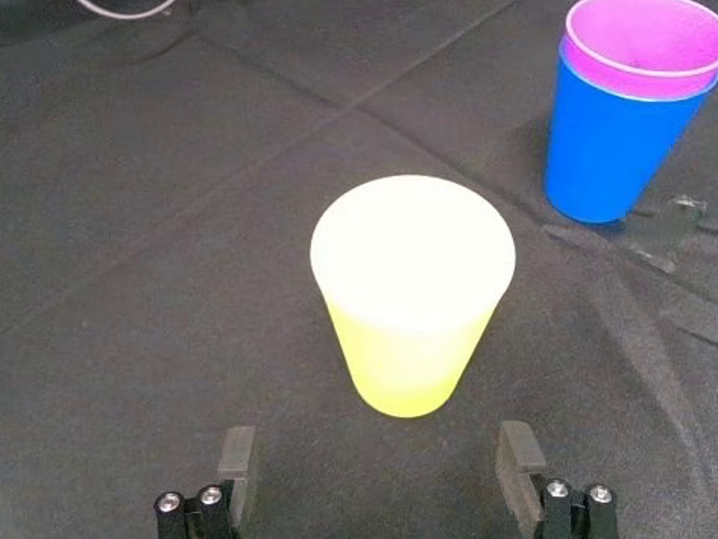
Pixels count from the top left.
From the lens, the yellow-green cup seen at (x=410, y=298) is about 7.1 inches away.
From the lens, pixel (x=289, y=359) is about 10.2 inches away.
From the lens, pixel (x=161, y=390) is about 9.9 inches away.
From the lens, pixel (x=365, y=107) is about 14.4 inches away.
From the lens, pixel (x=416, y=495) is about 8.8 inches away.
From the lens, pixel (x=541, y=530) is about 5.9 inches away.
